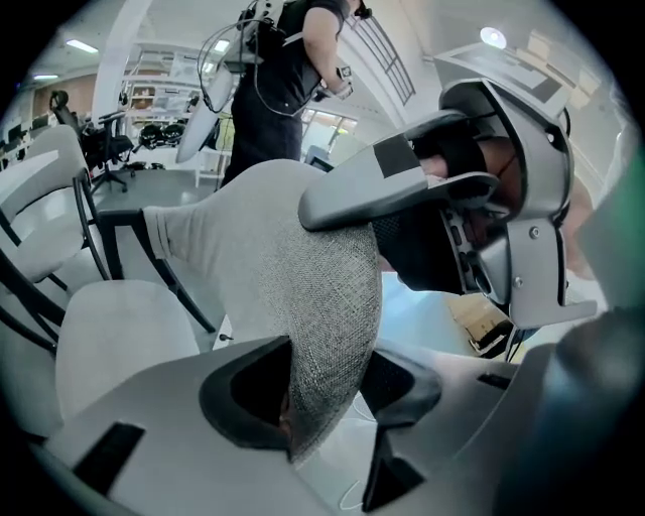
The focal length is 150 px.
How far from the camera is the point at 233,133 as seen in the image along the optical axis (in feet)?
4.28
